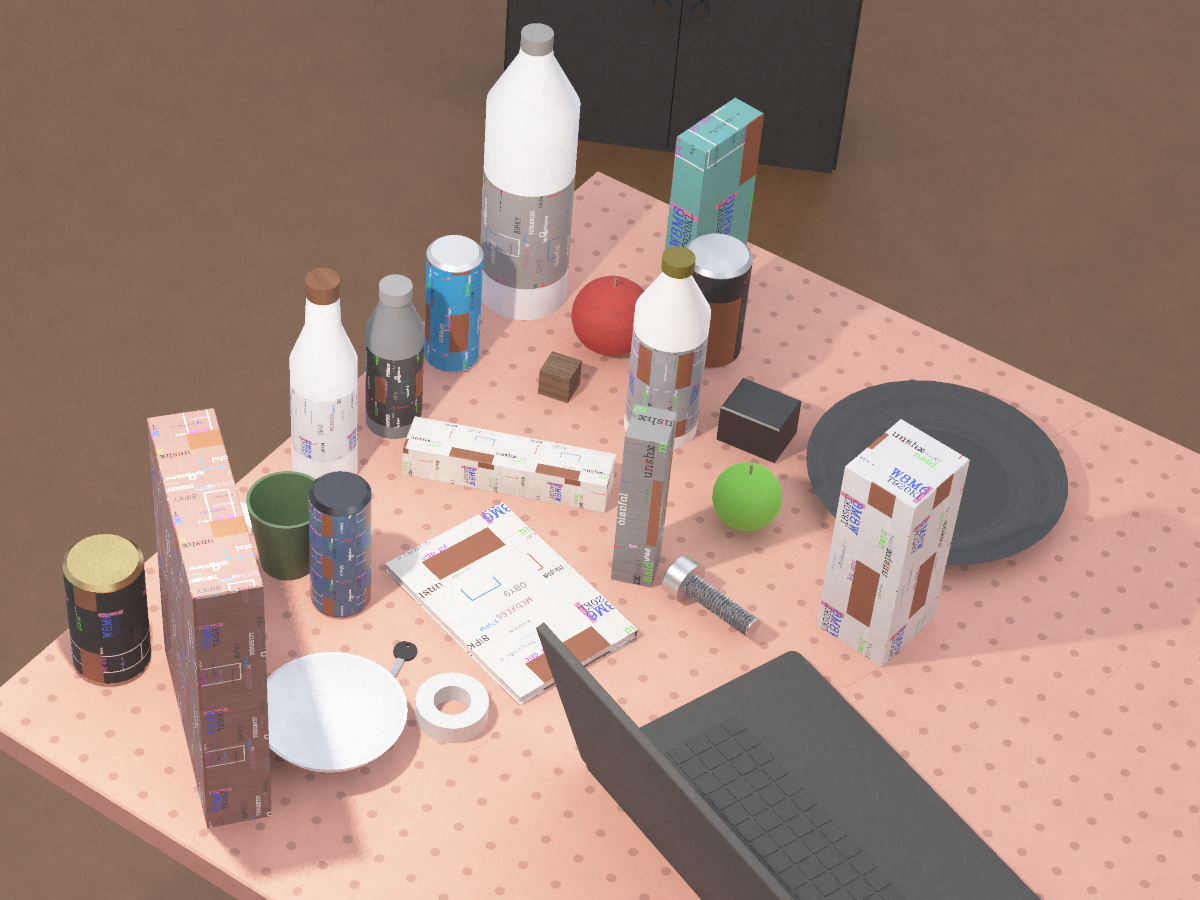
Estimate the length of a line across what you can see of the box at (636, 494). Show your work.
Actual size ≈ 4.2 cm
Edge pixels: (619, 493), (667, 498)
Apparent size = √((667 - 619)² + (498 - 493)²) = 48 px
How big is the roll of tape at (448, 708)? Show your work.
Actual size ≈ 6.0 cm
Edge pixels: (415, 708), (487, 708)
Apparent size = 487 - 415 = 72 px
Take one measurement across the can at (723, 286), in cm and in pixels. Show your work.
Actual size ≈ 12.7 cm
Edge pixels: (716, 234), (735, 358)
Apparent size = √((735 - 716)² + (358 - 234)²) = 125 px
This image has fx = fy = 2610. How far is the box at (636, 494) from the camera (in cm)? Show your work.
Depth = focal length · actual size / apparent size = 2610 · 4.2 / 48 = 228.4 cm
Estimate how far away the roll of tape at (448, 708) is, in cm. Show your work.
Depth = focal length · actual size / apparent size = 2610 · 6.0 / 72 = 217.5 cm
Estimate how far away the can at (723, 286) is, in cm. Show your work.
Depth = focal length · actual size / apparent size = 2610 · 12.7 / 125 = 265.2 cm
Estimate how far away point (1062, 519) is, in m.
2.423
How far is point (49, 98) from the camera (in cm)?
415.9
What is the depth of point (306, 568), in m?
2.302
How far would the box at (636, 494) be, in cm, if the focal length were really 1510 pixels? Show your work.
Depth = focal length · actual size / apparent size = 1510 · 4.2 / 48 = 132.1 cm
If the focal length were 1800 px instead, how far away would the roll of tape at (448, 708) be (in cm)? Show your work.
Depth = focal length · actual size / apparent size = 1800 · 6.0 / 72 = 150.0 cm
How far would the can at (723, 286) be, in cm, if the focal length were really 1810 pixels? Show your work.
Depth = focal length · actual size / apparent size = 1810 · 12.7 / 125 = 183.9 cm
